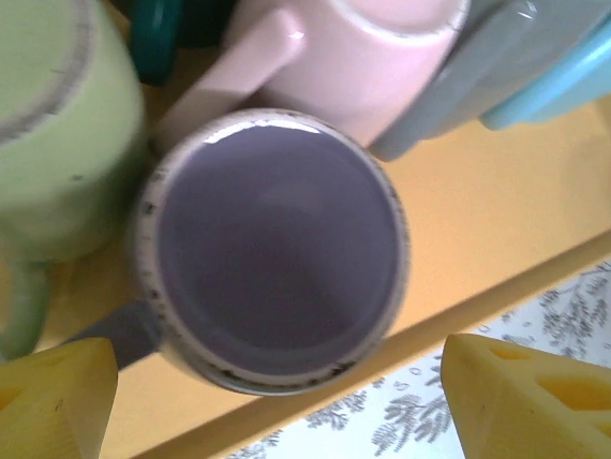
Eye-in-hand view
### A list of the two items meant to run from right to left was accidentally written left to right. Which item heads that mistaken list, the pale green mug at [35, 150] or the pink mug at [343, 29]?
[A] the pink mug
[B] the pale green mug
[B] the pale green mug

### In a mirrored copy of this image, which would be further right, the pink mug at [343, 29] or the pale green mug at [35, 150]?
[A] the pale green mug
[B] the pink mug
[A] the pale green mug

